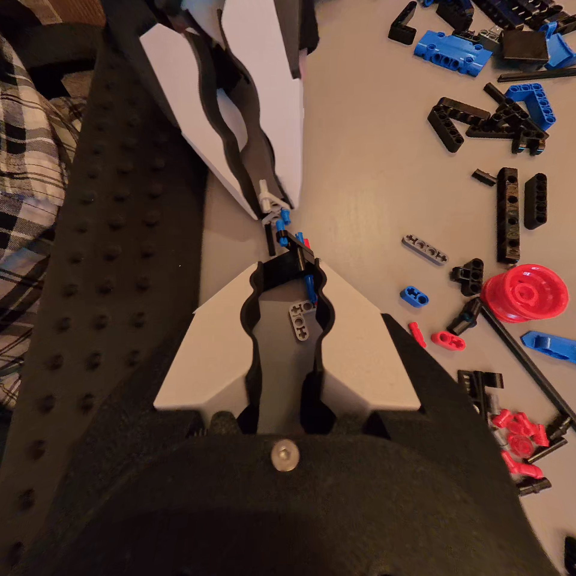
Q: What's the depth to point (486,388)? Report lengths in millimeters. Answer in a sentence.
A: Seen from the camera, point (486,388) lies at a depth of 138 millimeters.
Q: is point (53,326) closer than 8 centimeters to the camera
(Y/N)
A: N.
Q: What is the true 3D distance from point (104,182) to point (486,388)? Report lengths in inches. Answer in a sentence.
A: The actual distance between point (104,182) and point (486,388) is close to 10.9 inches.
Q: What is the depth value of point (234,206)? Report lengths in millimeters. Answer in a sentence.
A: From the viewpoint of this photo, point (234,206) is 181 millimeters away.
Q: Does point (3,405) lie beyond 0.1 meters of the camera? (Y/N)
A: Y.
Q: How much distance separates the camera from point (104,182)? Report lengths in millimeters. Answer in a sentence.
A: The z-distance from the camera to point (104,182) is 169 millimeters.
